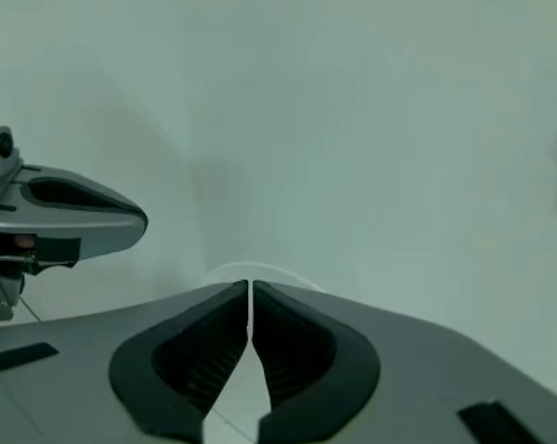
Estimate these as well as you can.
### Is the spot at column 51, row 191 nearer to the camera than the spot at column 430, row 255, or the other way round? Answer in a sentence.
Checking the spot at column 430, row 255 against the spot at column 51, row 191, the one with less depth is the spot at column 51, row 191.

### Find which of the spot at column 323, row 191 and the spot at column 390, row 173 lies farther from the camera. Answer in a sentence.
Checking the spot at column 323, row 191 against the spot at column 390, row 173, the farther from the camera turns out to be the spot at column 323, row 191.

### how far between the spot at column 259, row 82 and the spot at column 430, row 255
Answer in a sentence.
In the real scene, the spot at column 259, row 82 and the spot at column 430, row 255 are separated by 58.6 cm, point to point.

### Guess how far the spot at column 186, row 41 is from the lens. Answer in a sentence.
The range from the camera to the spot at column 186, row 41 is 52.4 cm.

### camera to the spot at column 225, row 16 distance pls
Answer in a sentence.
The estimated depth of the spot at column 225, row 16 from the camera is 43.8 cm.

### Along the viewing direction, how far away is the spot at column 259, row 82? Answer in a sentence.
The spot at column 259, row 82 is at a depth of 48.8 cm.

